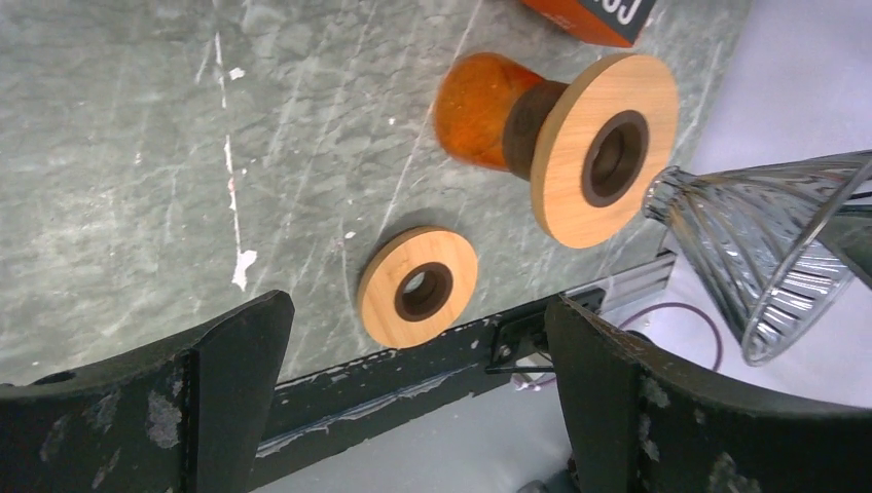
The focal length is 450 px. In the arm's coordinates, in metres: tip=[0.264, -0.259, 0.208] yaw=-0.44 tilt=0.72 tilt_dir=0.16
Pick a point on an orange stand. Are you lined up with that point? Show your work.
Orange stand: at (607, 92)
Where the gripper would land if it went straight down: (249, 156)
Offset right in the picture ≈ 0.155 m
Offset up in the picture ≈ 0.048 m
Picture right, in the arm's axes = (cos(yaw), sin(yaw)) = (cos(-0.44), sin(-0.44)) = (0.905, -0.426)
Picture up, in the arm's axes = (-sin(yaw), cos(yaw)) = (0.426, 0.905)
Move = offset right × picture right + offset up × picture up = 0.155 × (0.905, -0.426) + 0.048 × (0.426, 0.905) = (0.161, -0.023) m
New position = tip + move = (0.264, -0.259) + (0.161, -0.023) = (0.425, -0.282) m
Distance to move = √(0.161² + (-0.023)²) = 0.163 m
Lined up (within 0.02 m)? 0.163 ≥ 0.02, so no
